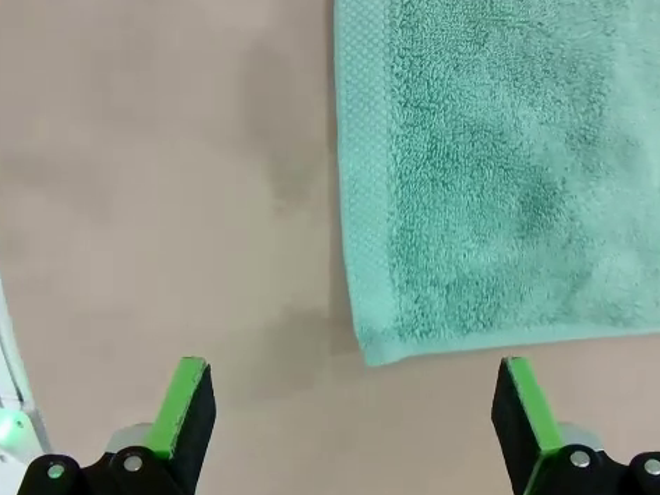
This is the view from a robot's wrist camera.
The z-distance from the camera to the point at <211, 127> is 176mm.
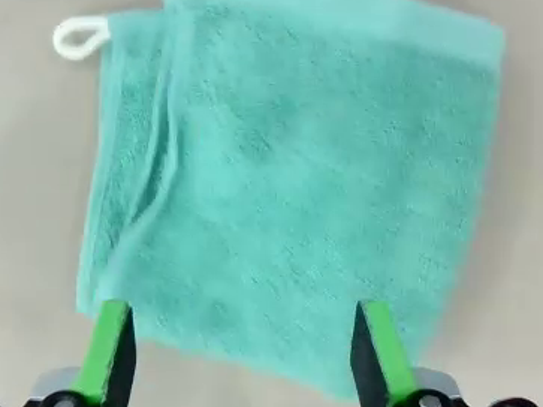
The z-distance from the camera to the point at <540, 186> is 232mm.
